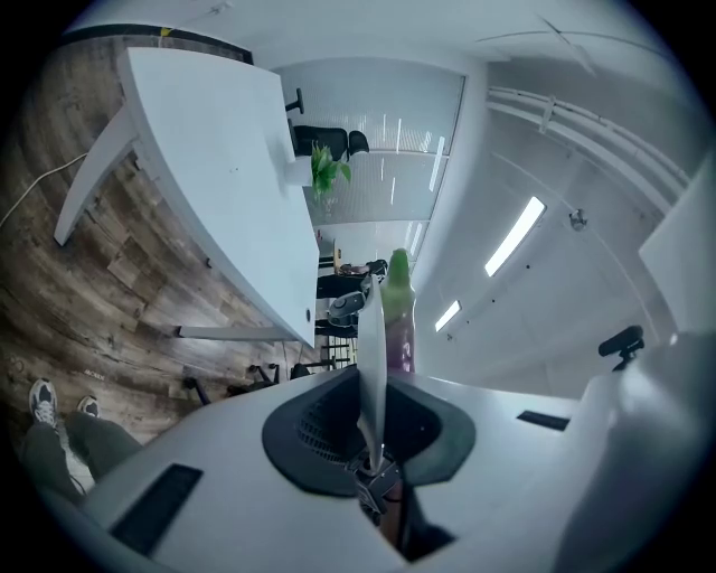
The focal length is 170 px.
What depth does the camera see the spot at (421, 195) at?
8 feet or so.

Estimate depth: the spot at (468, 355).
Looks like 12 feet.

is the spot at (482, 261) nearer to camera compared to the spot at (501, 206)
nope

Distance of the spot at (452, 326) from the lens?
Maybe 13 feet.

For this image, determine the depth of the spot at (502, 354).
Looks like 9 feet.

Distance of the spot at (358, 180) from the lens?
Maybe 7 feet.

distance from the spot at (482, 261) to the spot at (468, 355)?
~8 feet

